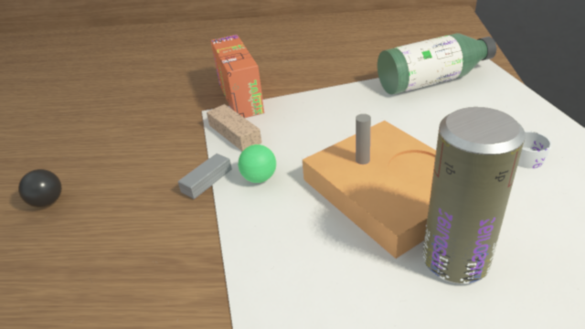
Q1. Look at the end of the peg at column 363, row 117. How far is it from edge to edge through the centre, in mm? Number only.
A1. 14

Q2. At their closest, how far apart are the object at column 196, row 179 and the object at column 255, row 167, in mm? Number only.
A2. 16

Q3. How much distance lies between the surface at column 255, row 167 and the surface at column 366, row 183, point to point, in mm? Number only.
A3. 111

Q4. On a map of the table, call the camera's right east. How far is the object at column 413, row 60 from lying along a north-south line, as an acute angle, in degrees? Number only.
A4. 75

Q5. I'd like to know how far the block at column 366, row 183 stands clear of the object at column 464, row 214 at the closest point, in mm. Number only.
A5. 5

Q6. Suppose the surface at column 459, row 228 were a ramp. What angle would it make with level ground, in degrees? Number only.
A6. 90

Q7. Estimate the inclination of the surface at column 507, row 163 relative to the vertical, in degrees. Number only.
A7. 0

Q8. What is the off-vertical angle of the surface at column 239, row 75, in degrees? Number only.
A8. 1

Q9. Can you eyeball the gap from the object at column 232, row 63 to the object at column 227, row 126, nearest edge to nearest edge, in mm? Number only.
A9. 5

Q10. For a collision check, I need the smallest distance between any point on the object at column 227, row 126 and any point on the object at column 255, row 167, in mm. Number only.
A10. 34

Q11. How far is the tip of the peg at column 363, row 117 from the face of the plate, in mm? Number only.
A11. 49

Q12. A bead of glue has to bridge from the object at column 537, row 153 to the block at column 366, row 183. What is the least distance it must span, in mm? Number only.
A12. 68

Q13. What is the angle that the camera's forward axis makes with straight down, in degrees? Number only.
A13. 53

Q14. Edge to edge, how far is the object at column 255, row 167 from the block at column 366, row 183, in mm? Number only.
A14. 27

